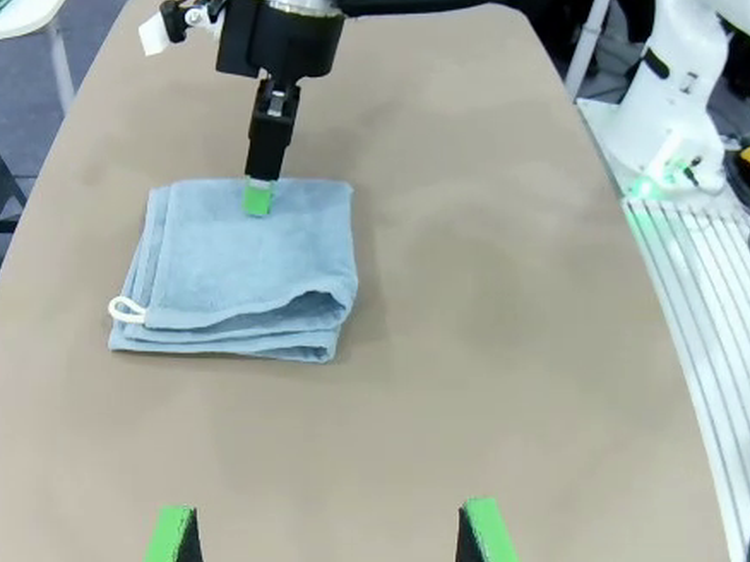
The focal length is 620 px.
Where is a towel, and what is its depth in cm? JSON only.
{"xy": [221, 281], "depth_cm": 49.6}
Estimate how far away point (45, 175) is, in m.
0.566
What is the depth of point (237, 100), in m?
0.638
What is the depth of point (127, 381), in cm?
44.5
